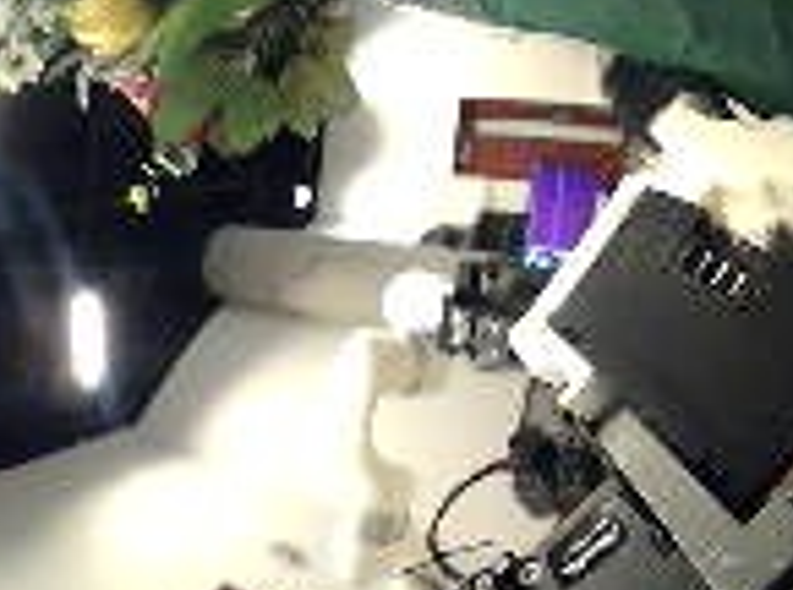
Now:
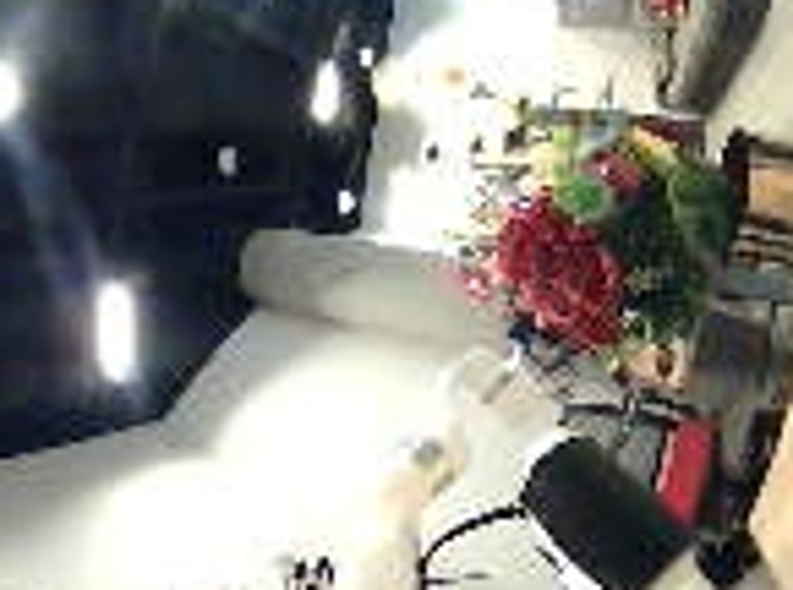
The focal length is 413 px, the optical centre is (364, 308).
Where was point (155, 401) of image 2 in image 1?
[127, 407]
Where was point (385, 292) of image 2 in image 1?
[347, 284]
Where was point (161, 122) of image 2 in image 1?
[121, 123]
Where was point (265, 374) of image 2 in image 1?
[235, 372]
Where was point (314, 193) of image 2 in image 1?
[272, 188]
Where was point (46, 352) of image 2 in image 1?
[19, 363]
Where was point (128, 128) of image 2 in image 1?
[90, 130]
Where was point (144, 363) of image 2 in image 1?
[116, 368]
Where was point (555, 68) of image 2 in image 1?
[505, 63]
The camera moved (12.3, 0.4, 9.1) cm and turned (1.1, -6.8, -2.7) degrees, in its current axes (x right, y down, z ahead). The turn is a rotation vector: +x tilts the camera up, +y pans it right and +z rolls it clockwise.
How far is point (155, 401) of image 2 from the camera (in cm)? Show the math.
Same point in image 1: (127, 407)
Lens distortion: too large to triangulate
Depth by eye ≈ 299.2 cm
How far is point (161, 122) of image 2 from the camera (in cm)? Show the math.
Same point in image 1: (121, 123)
Lens distortion: too large to triangulate
Depth by eye ≈ 273.0 cm
